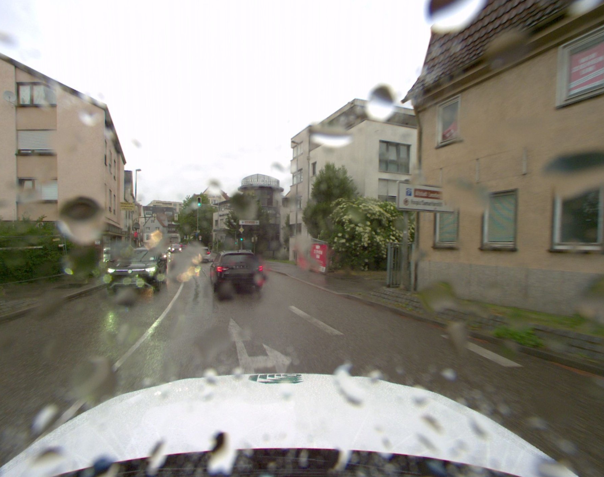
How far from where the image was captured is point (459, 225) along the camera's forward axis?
10.0 metres

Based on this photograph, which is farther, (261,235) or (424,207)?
(261,235)

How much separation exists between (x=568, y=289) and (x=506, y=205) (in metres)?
3.75

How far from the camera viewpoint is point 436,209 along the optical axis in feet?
31.5

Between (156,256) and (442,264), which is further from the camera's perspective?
(156,256)

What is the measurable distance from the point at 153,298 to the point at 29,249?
26.9ft

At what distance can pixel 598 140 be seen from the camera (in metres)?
7.37

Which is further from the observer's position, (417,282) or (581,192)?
(417,282)

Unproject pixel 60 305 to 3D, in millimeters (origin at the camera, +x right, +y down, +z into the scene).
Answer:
(-7084, 1942, 8817)

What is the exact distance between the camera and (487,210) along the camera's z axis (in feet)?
34.1

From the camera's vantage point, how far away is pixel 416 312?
729cm

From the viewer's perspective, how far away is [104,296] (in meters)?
10.5

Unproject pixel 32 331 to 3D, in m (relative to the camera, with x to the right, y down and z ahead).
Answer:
(-5.35, 1.82, 5.88)

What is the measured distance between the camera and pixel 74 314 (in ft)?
24.8

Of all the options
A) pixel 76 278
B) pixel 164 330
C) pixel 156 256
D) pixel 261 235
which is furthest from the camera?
pixel 261 235

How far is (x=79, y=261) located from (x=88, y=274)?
0.87 metres

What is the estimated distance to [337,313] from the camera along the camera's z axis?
772cm

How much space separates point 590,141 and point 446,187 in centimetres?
302

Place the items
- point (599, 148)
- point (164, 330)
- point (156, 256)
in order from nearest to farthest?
point (164, 330), point (599, 148), point (156, 256)

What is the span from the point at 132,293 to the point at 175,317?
5156mm

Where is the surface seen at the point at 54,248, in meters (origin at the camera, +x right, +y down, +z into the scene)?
(-11.58, 0.44, 14.15)

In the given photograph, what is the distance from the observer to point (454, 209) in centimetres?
992

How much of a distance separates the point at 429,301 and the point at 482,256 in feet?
10.3
